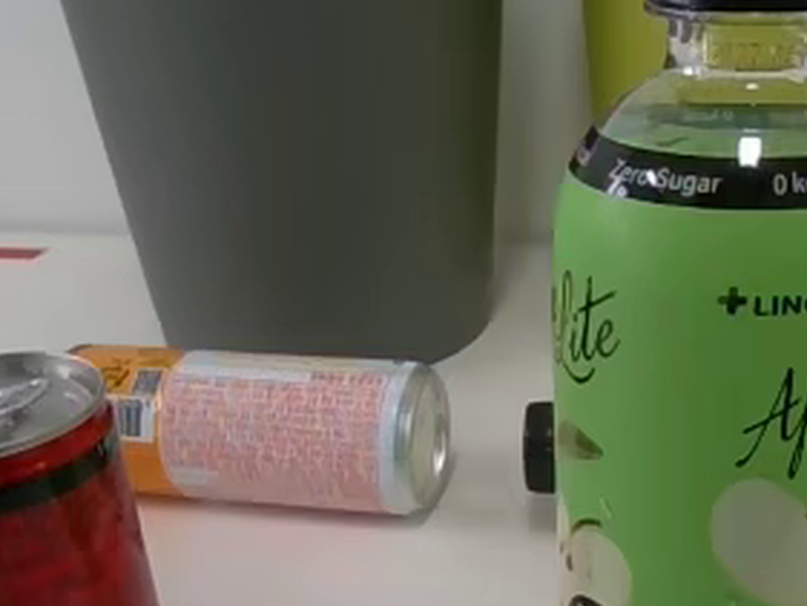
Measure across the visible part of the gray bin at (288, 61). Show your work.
Actual size: about 16.4 cm
Edge pixels: (84, 70), (498, 70)
Apparent size = 498 - 84 = 414 px
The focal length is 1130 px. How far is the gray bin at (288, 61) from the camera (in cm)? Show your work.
Depth = focal length * actual size / apparent size = 1130 * 16.4 / 414 = 44.8 cm
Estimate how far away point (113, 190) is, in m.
0.659
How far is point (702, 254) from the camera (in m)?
0.158
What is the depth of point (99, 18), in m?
0.410
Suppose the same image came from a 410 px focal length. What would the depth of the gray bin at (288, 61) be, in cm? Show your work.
Depth = focal length * actual size / apparent size = 410 * 16.4 / 414 = 16.2 cm
